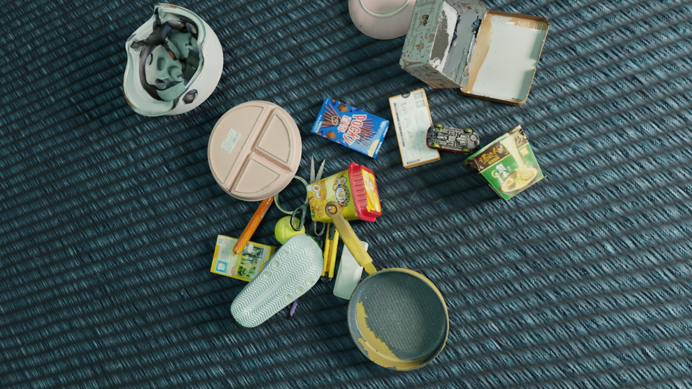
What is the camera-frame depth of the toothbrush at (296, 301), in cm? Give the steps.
Edges: (315, 239), (291, 318)
Physical size parallel to the image plane: about 17.8 cm
Size in the image = sqrt((315 - 291)^2 + (318 - 239)^2) = 83 px
Focal length: about 500 px
Depth = focal length * physical size / size in the image = 500 * 17.8 / 83 = 107.2 cm
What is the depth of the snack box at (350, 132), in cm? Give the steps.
Edges: (318, 113), (383, 140)
Physical size parallel to the image plane: about 15.2 cm
Size in the image = sqrt((383 - 318)^2 + (140 - 113)^2) = 70 px
Depth = focal length * physical size / size in the image = 500 * 15.2 / 70 = 108.6 cm
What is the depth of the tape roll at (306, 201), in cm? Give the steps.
Edges: (279, 210), (307, 183)
Physical size parallel to the image plane: about 8.7 cm
Size in the image = sqrt((307 - 279)^2 + (210 - 183)^2) = 39 px
Depth = focal length * physical size / size in the image = 500 * 8.7 / 39 = 111.5 cm
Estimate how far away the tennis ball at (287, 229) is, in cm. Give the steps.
Edges: (276, 239), (304, 225)
Physical size parallel to the image plane: about 6.6 cm
Size in the image = sqrt((304 - 276)^2 + (239 - 225)^2) = 31 px
Depth = focal length * physical size / size in the image = 500 * 6.6 / 31 = 106.5 cm
